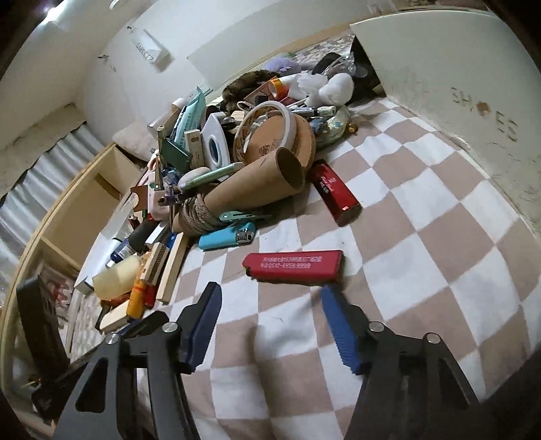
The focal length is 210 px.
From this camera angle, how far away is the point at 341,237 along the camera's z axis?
0.132 m

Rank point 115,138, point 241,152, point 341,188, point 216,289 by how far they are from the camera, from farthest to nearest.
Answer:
point 115,138 > point 241,152 > point 341,188 > point 216,289

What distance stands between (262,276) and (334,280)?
5.2 cm

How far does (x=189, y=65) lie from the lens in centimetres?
84.5

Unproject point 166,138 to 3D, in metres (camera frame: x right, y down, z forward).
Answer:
(-0.153, -0.136, 0.251)

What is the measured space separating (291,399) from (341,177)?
16.5 cm

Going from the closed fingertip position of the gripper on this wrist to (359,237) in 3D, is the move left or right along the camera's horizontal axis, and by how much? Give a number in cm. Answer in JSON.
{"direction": "right", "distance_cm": 5.3}

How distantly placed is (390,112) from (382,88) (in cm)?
6.8

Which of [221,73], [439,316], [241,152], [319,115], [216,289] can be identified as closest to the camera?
[439,316]

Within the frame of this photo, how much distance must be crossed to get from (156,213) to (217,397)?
0.248 meters

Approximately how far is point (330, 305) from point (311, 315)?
1.9 cm

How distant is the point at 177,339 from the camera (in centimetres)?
6.9

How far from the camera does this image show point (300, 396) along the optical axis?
0.276ft

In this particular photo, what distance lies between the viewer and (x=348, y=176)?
0.162 m

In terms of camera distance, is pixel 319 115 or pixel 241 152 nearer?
pixel 319 115

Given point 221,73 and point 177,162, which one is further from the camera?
point 221,73

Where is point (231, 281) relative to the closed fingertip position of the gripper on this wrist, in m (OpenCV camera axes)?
(-0.035, 0.003, 0.039)

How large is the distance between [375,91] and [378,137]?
123 mm

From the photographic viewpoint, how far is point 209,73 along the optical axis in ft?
2.981

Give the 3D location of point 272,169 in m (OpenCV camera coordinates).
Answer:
(0.000, -0.048, 0.152)

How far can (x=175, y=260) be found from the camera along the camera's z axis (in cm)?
23.6

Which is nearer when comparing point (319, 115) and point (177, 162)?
point (319, 115)

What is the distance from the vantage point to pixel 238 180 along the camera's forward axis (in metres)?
0.177

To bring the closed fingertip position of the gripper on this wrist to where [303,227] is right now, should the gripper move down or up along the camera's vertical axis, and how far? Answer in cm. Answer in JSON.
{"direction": "up", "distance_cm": 4.1}

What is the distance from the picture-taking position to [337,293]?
0.321 feet

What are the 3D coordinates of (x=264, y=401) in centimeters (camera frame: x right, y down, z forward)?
(-0.4, 9.5, 9.0)

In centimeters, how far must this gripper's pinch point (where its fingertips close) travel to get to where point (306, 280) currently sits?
2.2
